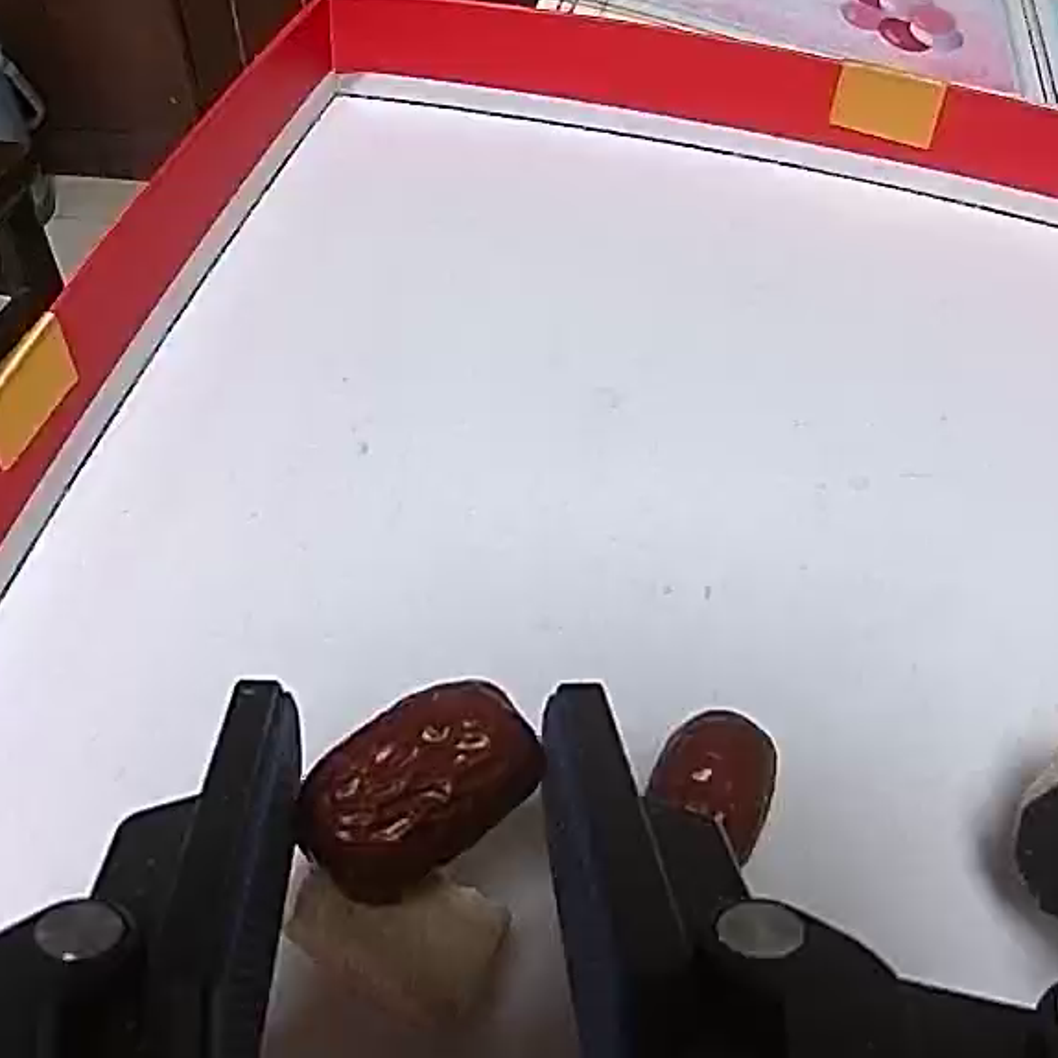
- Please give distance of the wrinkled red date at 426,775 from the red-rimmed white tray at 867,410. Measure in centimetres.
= 12.3
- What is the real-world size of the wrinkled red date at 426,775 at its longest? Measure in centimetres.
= 2.6
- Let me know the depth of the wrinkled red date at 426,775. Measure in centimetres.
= 11.0
